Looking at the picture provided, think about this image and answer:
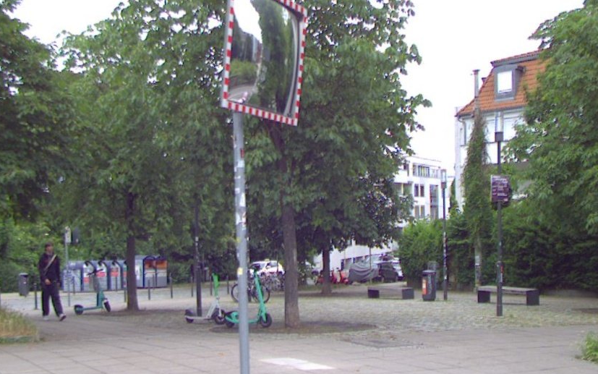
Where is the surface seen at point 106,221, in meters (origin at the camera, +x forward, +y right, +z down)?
(20.66, -5.64, 0.96)

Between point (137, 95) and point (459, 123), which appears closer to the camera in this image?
point (137, 95)

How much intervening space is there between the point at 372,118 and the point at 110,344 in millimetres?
5838

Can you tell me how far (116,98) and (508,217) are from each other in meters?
20.6

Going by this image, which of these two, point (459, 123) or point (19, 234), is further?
point (459, 123)

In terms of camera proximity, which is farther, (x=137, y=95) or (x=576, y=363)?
(x=137, y=95)

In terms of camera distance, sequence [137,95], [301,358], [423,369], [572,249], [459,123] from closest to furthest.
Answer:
[423,369], [301,358], [137,95], [572,249], [459,123]

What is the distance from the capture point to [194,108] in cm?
1054

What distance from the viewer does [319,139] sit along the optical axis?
1467cm

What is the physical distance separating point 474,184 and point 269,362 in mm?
24646

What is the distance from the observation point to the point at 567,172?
20.3 metres

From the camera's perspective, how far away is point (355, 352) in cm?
945

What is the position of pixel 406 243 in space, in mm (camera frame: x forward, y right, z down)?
(38484, 5626, 2927)

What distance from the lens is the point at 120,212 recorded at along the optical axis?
2070 cm

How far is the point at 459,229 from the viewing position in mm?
33351

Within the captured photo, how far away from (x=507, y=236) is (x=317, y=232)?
7.97 meters

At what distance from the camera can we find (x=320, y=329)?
477 inches

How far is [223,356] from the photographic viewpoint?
8949mm

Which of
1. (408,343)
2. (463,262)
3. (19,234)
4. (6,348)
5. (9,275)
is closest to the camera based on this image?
(6,348)

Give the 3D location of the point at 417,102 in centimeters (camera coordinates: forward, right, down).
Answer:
(1358, 215, -147)

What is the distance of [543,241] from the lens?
2893 centimetres

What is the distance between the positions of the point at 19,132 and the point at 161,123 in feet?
8.28

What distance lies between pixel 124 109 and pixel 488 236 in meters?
22.3
